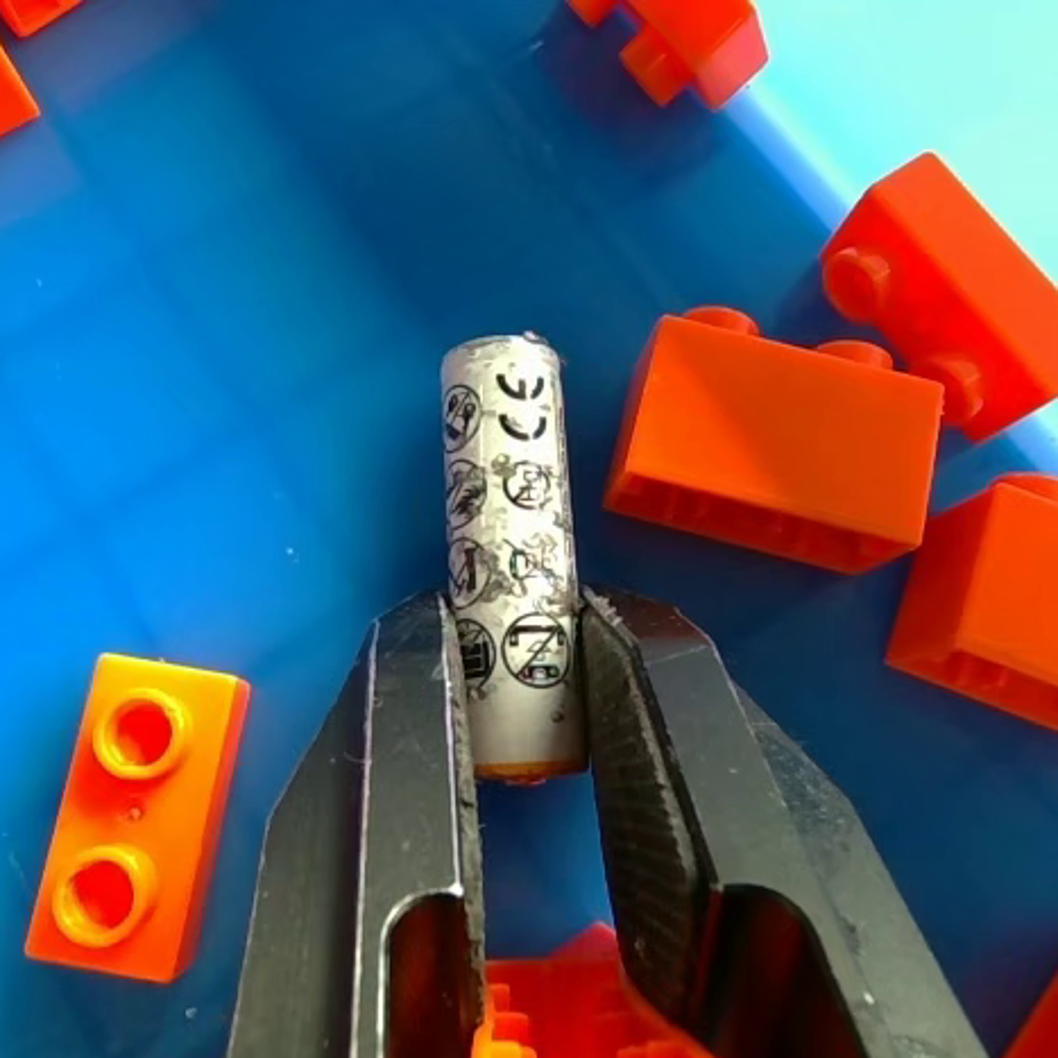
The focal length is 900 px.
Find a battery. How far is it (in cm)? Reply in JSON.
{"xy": [506, 474], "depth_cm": 9.9}
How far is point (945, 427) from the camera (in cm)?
11.0
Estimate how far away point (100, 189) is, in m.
0.12
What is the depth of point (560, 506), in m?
0.10
